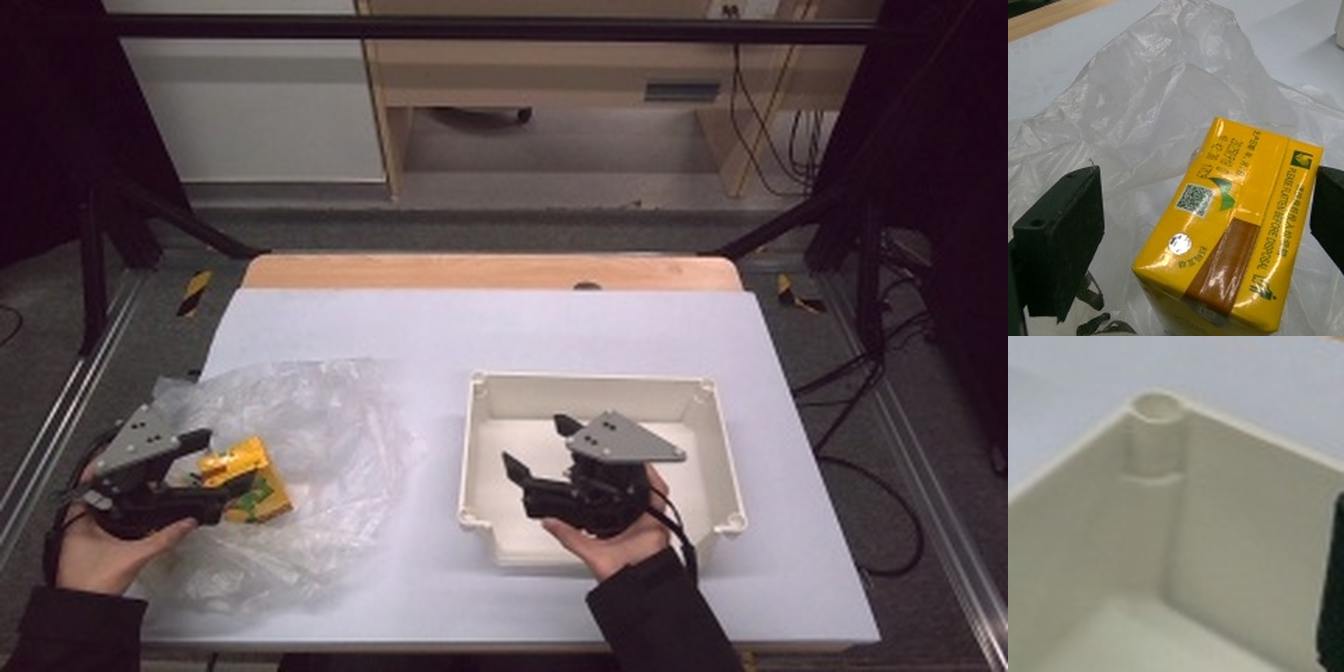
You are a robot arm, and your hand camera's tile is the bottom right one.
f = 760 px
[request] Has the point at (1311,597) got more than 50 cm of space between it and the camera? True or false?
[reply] False
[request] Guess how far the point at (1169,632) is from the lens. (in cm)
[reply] Around 27.8 cm
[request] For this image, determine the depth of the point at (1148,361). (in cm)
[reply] Around 42.2 cm
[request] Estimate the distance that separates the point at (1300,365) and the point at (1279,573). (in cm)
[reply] Around 20.3 cm
